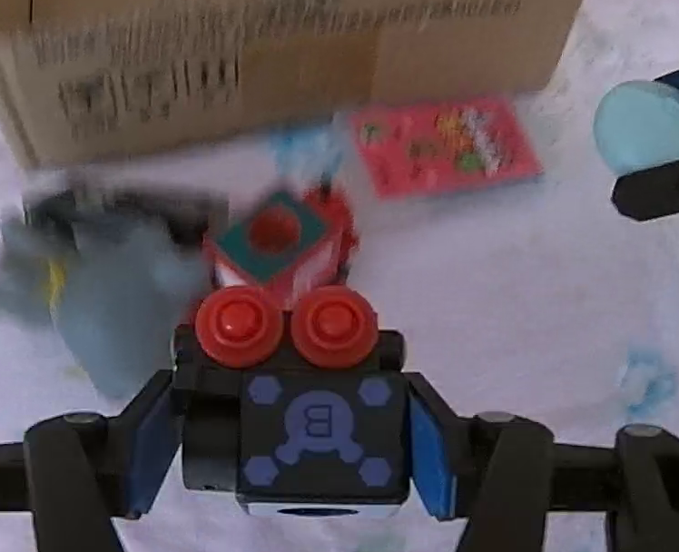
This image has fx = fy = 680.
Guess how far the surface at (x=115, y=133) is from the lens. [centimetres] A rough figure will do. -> 25
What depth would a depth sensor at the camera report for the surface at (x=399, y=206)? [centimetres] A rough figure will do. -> 27
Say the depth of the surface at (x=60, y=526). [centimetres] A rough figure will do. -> 7
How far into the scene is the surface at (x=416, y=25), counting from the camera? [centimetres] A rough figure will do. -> 25
